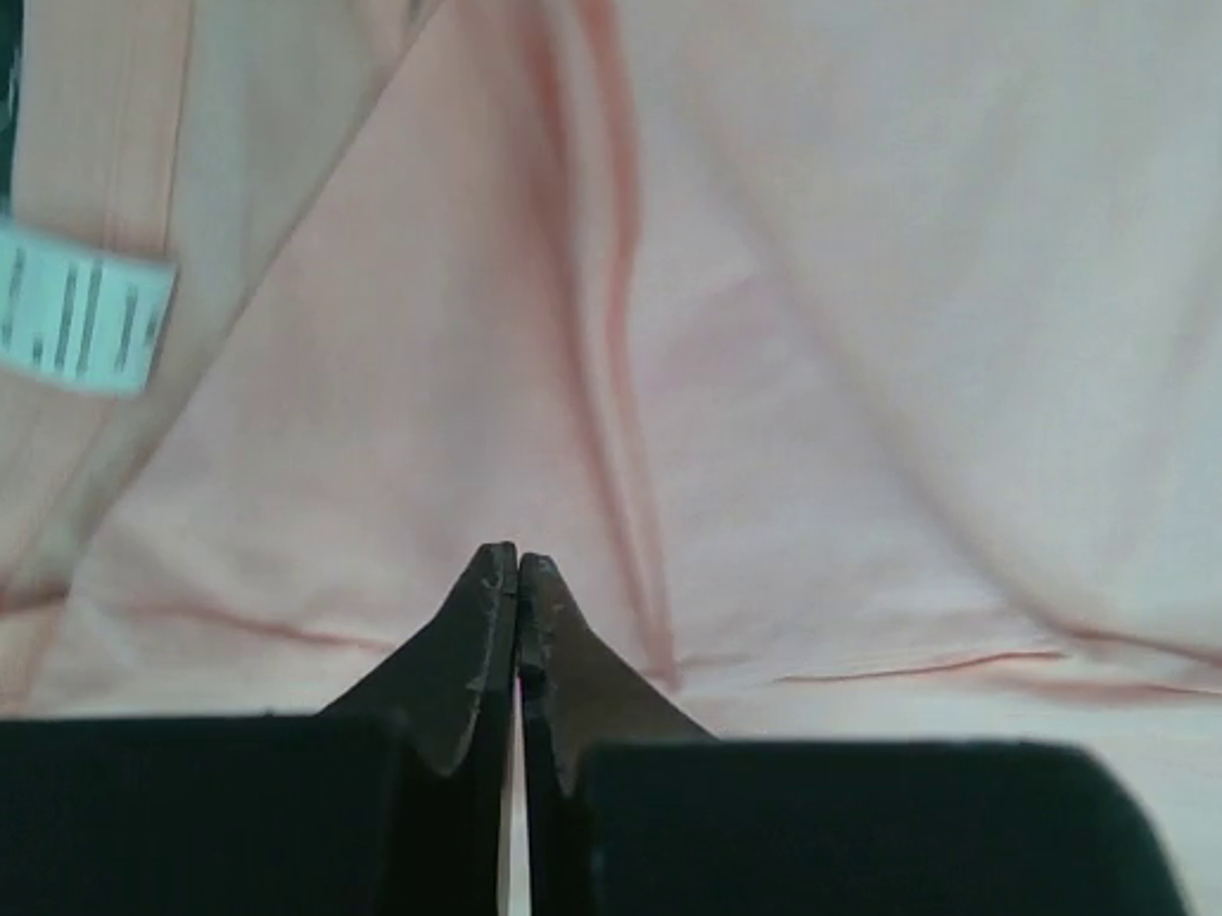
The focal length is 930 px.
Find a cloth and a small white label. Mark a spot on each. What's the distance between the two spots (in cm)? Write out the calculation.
Cloth: at (784, 257), depth ~ 19.7 cm
Small white label: at (67, 312), depth ~ 17.5 cm
Offset in the image plane ~ 14.3 cm
Depth offset = 19.7 - 17.5 = 2.2 cm
Distance = sqrt(offset in the image plane**2 + depth offset**2) = sqrt(14.3**2 + 2.2**2) = 14.5 cm
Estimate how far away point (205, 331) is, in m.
0.182
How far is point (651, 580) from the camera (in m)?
0.210
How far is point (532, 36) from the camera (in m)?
0.172
